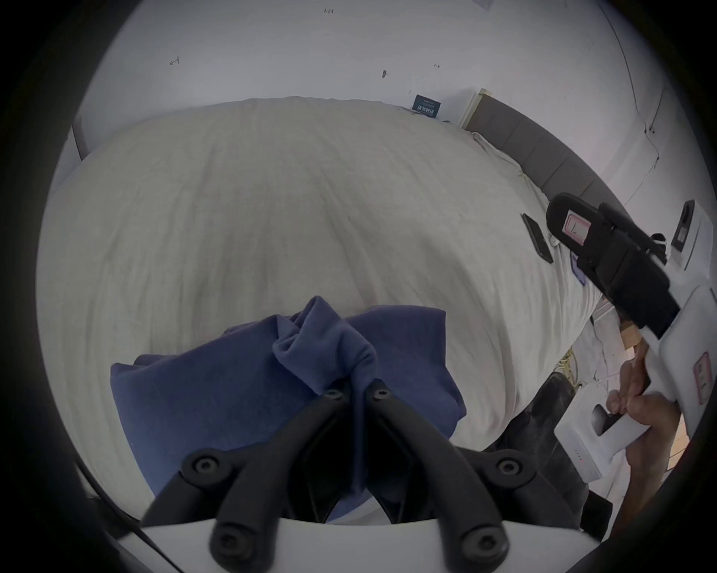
How much more distant from the viewpoint is pixel (385, 172) than pixel (198, 393)?
(a) 23.8cm
(b) 13.8cm
(c) 41.1cm
Answer: a
I want to know how far pixel (377, 143) is from the camera.
(a) 90.8cm
(b) 193.4cm
(c) 412.1cm
(d) 42.6cm
Answer: d
how far pixel (198, 393) from pixel (385, 172)
(a) 83.5cm
(b) 20.3cm
(c) 41.2cm
Answer: c
Along the viewing direction, how far away is pixel (361, 184)?
(a) 62.7cm
(b) 31.1cm
(c) 7.6cm
(d) 15.4cm
Answer: b
